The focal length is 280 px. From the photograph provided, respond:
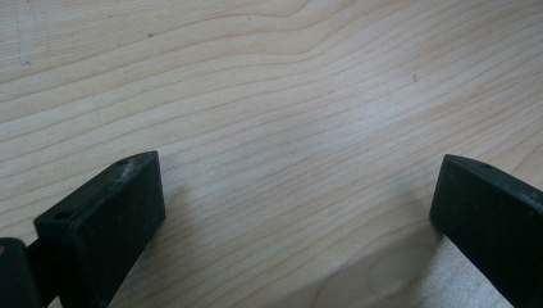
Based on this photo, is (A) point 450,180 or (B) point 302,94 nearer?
(A) point 450,180

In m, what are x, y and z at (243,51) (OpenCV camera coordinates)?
(-0.013, -0.047, 0.128)

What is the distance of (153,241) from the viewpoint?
0.093 metres

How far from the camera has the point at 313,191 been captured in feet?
0.330

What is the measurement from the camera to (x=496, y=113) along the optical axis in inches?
4.52

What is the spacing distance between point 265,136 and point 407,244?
63mm

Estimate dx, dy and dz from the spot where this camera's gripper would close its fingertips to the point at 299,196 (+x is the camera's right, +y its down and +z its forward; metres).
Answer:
(0.000, 0.008, -0.014)

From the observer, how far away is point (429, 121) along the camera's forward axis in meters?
0.113

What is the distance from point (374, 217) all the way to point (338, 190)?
1.5cm

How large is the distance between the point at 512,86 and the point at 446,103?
33mm

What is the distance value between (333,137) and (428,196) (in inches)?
1.58

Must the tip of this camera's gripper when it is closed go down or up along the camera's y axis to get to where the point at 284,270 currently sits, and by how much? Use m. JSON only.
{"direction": "down", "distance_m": 0.030}

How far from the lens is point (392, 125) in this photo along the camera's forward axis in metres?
0.112

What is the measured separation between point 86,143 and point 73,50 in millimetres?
52

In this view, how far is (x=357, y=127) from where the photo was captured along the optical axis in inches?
4.39

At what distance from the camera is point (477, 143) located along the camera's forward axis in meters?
0.109

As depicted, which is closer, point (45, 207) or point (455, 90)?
point (45, 207)

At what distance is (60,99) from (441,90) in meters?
0.163

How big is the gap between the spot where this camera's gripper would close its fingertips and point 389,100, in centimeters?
5.0

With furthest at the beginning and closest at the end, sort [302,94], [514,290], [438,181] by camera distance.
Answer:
[302,94] > [438,181] > [514,290]

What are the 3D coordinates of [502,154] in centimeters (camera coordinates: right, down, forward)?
(8.9, 0.0, 10.7)

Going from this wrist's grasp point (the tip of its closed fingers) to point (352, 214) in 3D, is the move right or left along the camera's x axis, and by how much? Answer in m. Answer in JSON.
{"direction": "right", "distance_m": 0.019}

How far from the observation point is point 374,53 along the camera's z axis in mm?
128

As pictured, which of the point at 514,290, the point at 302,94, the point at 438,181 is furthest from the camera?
the point at 302,94

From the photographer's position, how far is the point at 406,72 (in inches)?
4.86

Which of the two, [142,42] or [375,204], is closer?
[375,204]

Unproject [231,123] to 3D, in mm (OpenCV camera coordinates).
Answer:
(-16, -12, 112)
